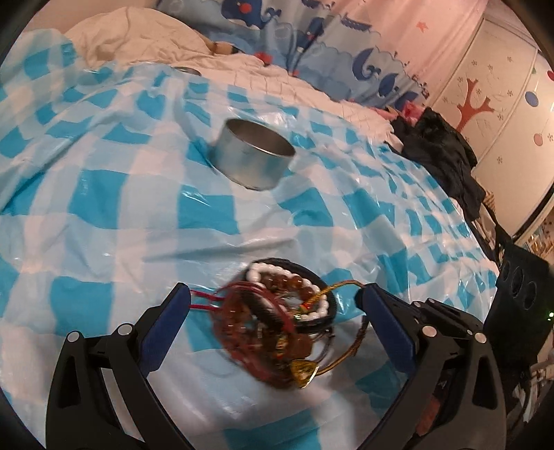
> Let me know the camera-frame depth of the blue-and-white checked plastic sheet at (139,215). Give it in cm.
15.2
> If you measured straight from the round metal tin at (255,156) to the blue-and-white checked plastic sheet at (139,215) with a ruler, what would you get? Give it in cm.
13.1
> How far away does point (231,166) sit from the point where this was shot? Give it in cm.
22.9
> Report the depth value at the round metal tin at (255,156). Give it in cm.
21.8
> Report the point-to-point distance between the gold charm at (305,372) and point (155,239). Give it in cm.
14.5
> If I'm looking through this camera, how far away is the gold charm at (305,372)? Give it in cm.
10.2
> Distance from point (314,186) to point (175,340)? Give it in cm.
22.4
